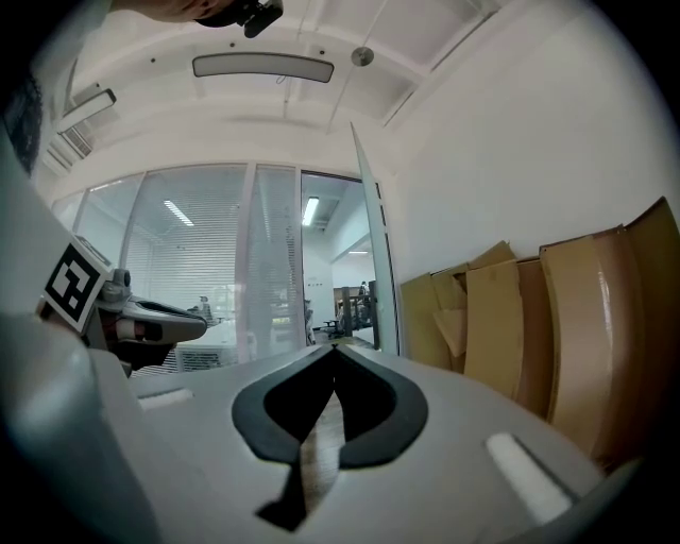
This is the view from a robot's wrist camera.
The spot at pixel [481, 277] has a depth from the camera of 0.69 metres.
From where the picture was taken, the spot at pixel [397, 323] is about 1.38 metres away.
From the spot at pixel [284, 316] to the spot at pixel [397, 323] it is 1.00 metres.
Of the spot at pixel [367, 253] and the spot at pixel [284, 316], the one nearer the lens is the spot at pixel [284, 316].
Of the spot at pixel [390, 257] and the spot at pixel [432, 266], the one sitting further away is the spot at pixel [390, 257].
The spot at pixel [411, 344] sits 1.12 metres from the camera.
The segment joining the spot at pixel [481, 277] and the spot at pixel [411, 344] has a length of 0.73 metres.
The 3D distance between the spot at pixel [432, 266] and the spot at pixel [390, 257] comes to 0.40 metres.
